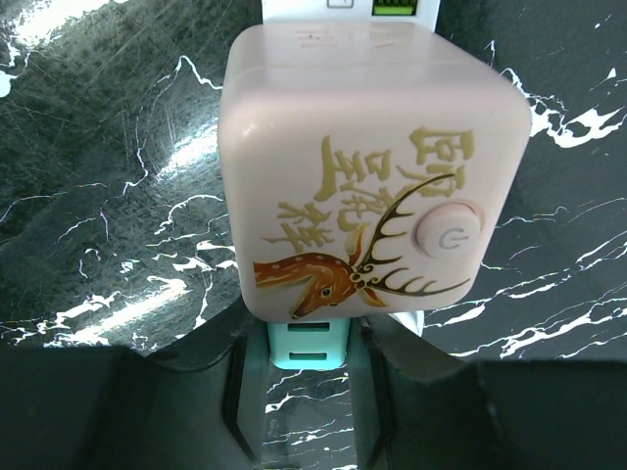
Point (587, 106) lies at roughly 16 centimetres from the camera.
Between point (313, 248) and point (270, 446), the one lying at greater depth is point (270, 446).
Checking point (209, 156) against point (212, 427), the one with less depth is point (212, 427).
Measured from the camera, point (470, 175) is 7 centimetres away.
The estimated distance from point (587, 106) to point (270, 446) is 35 centimetres.
